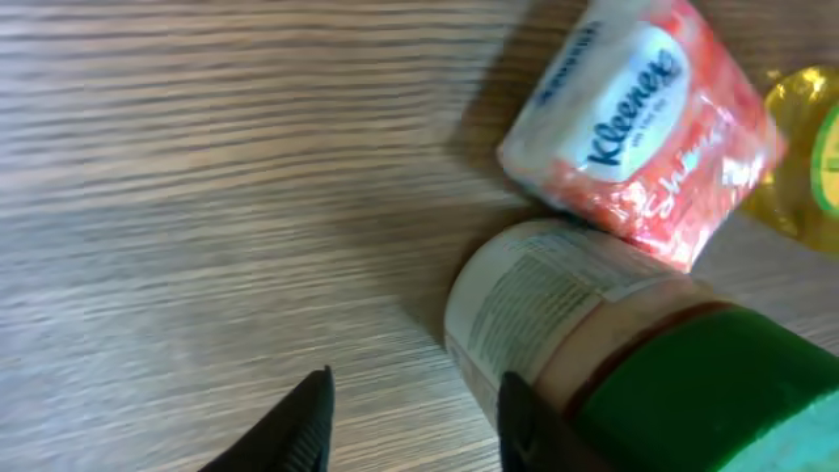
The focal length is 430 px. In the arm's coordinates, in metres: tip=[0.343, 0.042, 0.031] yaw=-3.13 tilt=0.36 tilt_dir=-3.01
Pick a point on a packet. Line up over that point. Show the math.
Packet: at (643, 144)
Going straight down, the gripper lands at: (368, 299)
Offset right in the image ≈ 0.061 m
Offset up in the image ≈ 0.049 m
Image right, in the arm's axes = (cos(yaw), sin(yaw)) = (cos(-3.13), sin(-3.13)) = (-1.000, -0.012)
Image up, in the arm's axes = (-sin(yaw), cos(yaw)) = (0.012, -1.000)
Move = offset right × image right + offset up × image up = 0.061 × (-1.000, -0.012) + 0.049 × (0.012, -1.000) = (-0.060, -0.050) m
Goal = tip + move = (0.343, 0.042) + (-0.060, -0.050) = (0.283, -0.008) m
Length of the move = √((-0.060)² + (-0.050)²) = 0.078 m
Already lined up (within 0.02 m)? 0.078 ≥ 0.02, so no
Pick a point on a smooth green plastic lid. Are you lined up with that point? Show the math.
Smooth green plastic lid: at (717, 400)
Going straight down, the gripper lands at: (368, 299)
Offset right in the image ≈ 0.042 m
Offset up in the image ≈ 0.015 m, after correcting for the viewing angle (in raw pixels, the point is below the landing spot)
Image right, in the arm's axes = (cos(yaw), sin(yaw)) = (cos(-3.13), sin(-3.13)) = (-1.000, -0.012)
Image up, in the arm's axes = (-sin(yaw), cos(yaw)) = (0.012, -1.000)
Move = offset right × image right + offset up × image up = 0.042 × (-1.000, -0.012) + 0.015 × (0.012, -1.000) = (-0.042, -0.016) m
Goal = tip + move = (0.343, 0.042) + (-0.042, -0.016) = (0.301, 0.026) m
Length of the move = √((-0.042)² + (-0.016)²) = 0.045 m
Lined up (within 0.02 m)? 0.045 ≥ 0.02, so no
